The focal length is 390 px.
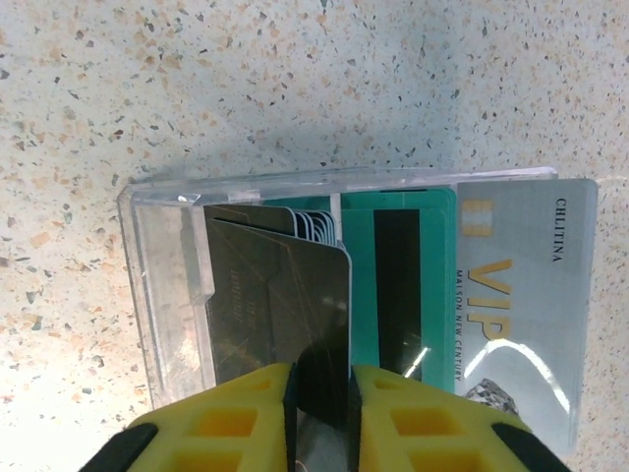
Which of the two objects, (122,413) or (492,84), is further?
(492,84)

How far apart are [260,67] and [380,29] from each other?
53 mm

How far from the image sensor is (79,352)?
12.4 cm

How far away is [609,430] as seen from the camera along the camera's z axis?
27.6cm

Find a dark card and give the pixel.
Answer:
(285, 295)

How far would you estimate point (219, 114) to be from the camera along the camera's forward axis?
130 mm

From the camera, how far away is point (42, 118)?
0.361 ft

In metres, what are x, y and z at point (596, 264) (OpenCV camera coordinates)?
(0.174, 0.015, 0.236)

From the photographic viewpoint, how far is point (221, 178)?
0.134 metres

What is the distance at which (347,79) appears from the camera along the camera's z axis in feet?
0.483

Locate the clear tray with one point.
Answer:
(167,295)

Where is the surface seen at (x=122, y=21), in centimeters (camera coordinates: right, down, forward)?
(-5.8, -6.6, 11.4)

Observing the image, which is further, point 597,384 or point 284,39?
point 597,384

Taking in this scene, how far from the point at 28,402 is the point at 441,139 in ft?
0.598

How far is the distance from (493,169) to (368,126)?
0.244 feet

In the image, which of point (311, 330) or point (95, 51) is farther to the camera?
point (95, 51)

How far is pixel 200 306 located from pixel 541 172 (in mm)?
181

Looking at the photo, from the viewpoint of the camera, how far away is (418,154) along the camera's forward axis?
0.547 feet

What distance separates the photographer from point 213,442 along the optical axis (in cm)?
6.0
